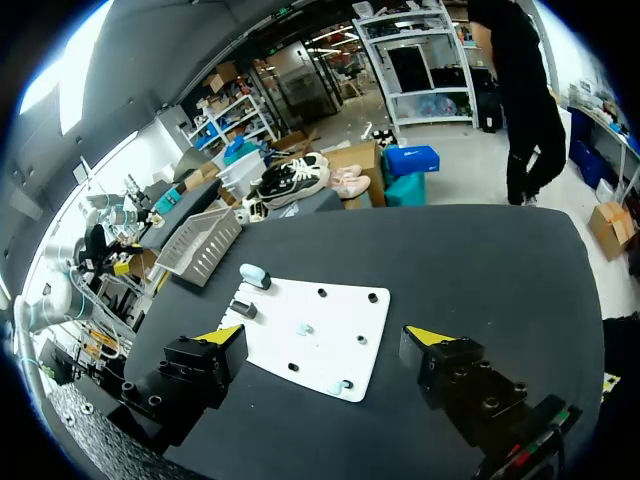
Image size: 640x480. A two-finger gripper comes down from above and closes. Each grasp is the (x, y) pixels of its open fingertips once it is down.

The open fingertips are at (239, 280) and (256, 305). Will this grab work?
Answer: No

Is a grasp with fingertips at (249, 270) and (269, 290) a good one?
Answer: Yes

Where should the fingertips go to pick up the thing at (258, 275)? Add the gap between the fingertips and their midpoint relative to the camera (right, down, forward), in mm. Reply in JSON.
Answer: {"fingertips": [[253, 291], [264, 267]], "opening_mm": 53, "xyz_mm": [-120, 52, 372]}

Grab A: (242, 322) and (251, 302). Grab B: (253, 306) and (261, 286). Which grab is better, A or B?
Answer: A

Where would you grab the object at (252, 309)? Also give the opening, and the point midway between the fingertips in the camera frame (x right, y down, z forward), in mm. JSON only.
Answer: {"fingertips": [[243, 301], [250, 323]], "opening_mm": 57, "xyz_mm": [-139, 109, 350]}

